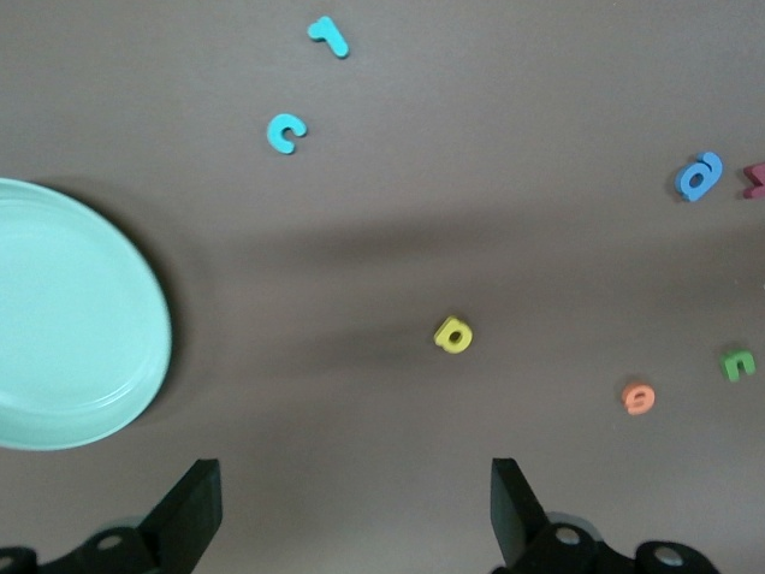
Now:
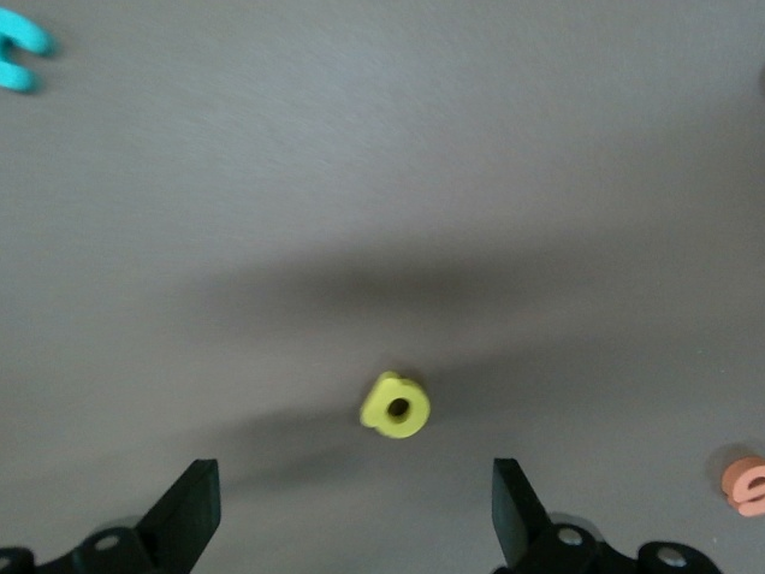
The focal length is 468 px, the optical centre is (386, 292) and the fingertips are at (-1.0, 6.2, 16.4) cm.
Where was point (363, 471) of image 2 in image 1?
[431, 369]
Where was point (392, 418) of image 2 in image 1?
[451, 341]
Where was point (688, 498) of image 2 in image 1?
[602, 402]
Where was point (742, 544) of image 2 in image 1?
[627, 429]
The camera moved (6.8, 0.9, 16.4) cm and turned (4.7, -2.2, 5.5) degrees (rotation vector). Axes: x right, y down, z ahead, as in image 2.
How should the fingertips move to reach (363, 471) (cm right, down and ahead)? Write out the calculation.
Match in image 1: (431, 369)
Lens distortion: small
With the camera's turn undone = (431, 369) rotated by (-4.7, 2.2, -5.5) degrees = (459, 404)
Parallax in x = 459 − 363 = 96 px
Pixels from centre = 459 − 386 = 73 px
Depth = (focal length × move right − pixels from centre × move ahead) ÷ parallax = (468 × 6.8 − 73 × 16.4) ÷ 96 = (3182.4 − 1197.2) ÷ 96 = 1985.2 ÷ 96 = 20.7 cm
Right of the camera = (x − centre x) × depth ÷ focal length = (363 − 386) × 20.7 ÷ 468 = -1.0 cm
Down from the camera = (y − centre y) × depth ÷ focal length = (471 − 292) × 20.7 ÷ 468 = 7.9 cm
From the fingertips = (right, down, depth) − fingertips = (-1.0, 7.9, 20.7) − (-1.0, 6.2, 16.4) = (0.0, 1.7, 4.3) cm
Between the fingers? no
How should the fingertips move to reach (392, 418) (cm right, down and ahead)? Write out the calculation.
Match in image 1: (451, 341)
Lens distortion: small
With the camera's turn undone = (451, 341) rotated by (-4.7, 2.2, -5.5) degrees = (477, 373)
Parallax in x = 477 − 392 = 85 px
Pixels from centre = 477 − 386 = 91 px
Depth = (focal length × move right − pixels from centre × move ahead) ÷ parallax = (468 × 6.8 − 91 × 16.4) ÷ 85 = (3182.4 − 1492.4) ÷ 85 = 1690 ÷ 85 = 19.9 cm
Right of the camera = (x − centre x) × depth ÷ focal length = (392 − 386) × 19.9 ÷ 468 = 0.3 cm
Down from the camera = (y − centre y) × depth ÷ focal length = (418 − 292) × 19.9 ÷ 468 = 5.4 cm
From the fingertips = (right, down, depth) − fingertips = (0.3, 5.4, 19.9) − (-1.0, 6.2, 16.4) = (1.3, -0.8, 3.5) cm
Between the fingers? no
